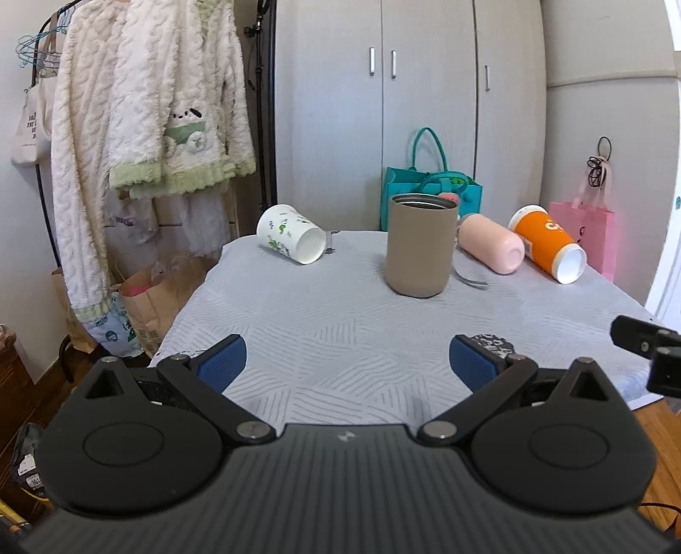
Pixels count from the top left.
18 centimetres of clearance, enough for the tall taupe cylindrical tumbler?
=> Yep.
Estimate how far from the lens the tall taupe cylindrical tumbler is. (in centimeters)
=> 31.9 centimetres.
